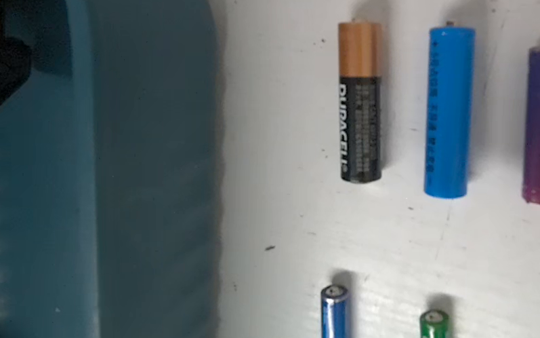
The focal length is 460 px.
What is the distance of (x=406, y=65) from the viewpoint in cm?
14.2

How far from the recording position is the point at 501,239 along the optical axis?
137 millimetres

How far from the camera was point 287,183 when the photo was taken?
174mm

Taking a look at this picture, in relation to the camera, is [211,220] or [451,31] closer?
[451,31]

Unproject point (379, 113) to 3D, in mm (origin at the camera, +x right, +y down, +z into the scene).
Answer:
(36, -17, 143)

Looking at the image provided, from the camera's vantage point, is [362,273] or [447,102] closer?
[447,102]

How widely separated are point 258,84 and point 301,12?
0.096ft

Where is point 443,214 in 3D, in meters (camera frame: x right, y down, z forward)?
(0.059, 0.014, 0.145)

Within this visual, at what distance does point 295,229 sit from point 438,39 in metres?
0.085

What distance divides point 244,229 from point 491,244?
9.5 cm

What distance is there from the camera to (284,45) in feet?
0.537

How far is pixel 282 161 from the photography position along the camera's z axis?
173 mm

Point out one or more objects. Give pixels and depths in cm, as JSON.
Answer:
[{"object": "Duracell battery", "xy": [358, 102], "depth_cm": 14.1}]

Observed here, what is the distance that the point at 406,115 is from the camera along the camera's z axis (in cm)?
14.6

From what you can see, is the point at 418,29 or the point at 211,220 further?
the point at 211,220

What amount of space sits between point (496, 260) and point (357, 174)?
2.11 inches

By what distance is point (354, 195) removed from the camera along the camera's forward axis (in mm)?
161

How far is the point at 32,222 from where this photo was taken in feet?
0.795
